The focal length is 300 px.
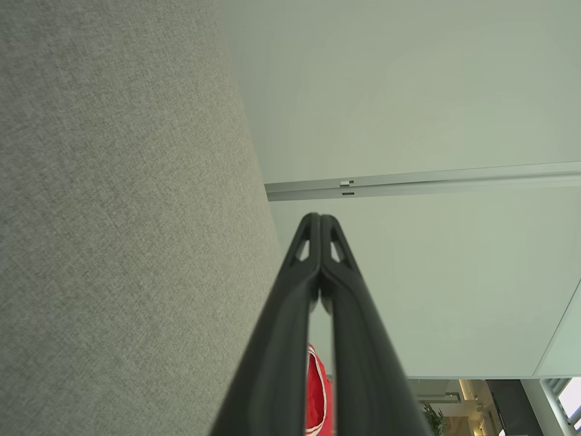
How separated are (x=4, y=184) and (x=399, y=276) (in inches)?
37.68

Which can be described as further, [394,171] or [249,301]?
[394,171]

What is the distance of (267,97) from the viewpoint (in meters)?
0.656

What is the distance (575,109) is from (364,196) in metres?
0.500

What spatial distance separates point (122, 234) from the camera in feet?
0.554

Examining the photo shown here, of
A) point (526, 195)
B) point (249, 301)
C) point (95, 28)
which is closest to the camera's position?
point (95, 28)

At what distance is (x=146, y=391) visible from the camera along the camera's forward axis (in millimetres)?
182

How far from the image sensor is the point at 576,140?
2.014 ft

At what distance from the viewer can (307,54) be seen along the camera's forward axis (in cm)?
59.0

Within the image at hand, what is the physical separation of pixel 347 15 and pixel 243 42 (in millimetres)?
213

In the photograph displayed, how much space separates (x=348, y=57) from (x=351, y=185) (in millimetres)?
311

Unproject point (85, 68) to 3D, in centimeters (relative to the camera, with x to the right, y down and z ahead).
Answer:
(-10.2, -7.4, 14.7)

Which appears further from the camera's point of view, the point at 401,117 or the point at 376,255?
the point at 376,255

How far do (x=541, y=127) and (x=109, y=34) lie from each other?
0.809 metres

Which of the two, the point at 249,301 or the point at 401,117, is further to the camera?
the point at 401,117

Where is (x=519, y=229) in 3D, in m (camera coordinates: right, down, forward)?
(0.622, 0.033, 0.757)

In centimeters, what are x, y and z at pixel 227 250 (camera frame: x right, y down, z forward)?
(-6.0, 3.1, 29.0)

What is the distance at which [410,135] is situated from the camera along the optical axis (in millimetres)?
661

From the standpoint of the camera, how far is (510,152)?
65.5 centimetres

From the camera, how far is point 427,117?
0.630 meters

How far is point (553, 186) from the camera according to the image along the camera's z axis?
0.679 m

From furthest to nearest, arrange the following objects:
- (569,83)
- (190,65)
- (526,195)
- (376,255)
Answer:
1. (376,255)
2. (526,195)
3. (569,83)
4. (190,65)

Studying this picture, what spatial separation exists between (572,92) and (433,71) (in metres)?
0.303
